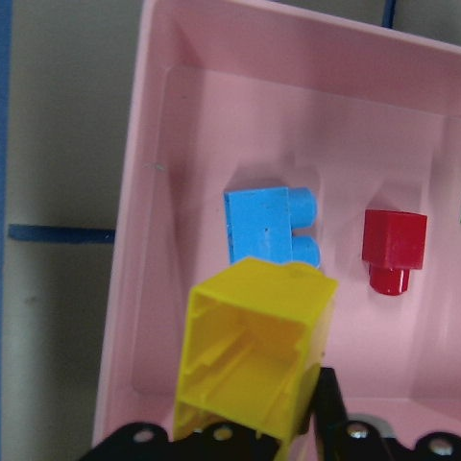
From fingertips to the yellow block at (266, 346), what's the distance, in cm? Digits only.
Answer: 3.4
